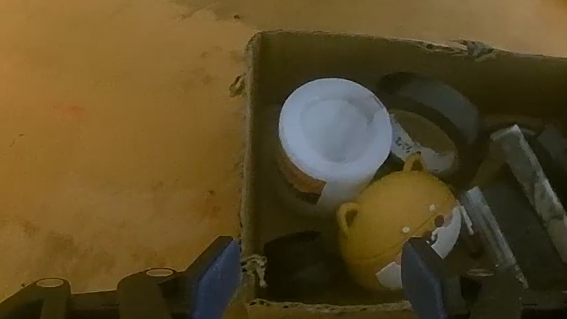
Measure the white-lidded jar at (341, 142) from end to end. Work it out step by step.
Real span ≈ 5.5 cm
Endpoints: (298, 87), (371, 180)
Span in pixels = √((371 - 298)² + (180 - 87)²) = 118 px
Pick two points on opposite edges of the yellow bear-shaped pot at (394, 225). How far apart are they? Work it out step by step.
Real span ≈ 6.5 cm
Endpoints: (346, 265), (450, 190)
Span in pixels = √((450 - 346)² + (265 - 190)²) = 128 px
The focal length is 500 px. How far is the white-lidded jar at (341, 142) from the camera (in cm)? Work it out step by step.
Distance from the camera = focal length × real span / span in pixels = 500 × 5.5 / 118 = 23.3 cm
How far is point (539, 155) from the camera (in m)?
0.270
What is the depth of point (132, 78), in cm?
29.8
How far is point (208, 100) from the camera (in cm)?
30.0
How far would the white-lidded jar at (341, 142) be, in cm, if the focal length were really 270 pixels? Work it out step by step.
Distance from the camera = focal length × real span / span in pixels = 270 × 5.5 / 118 = 12.6 cm
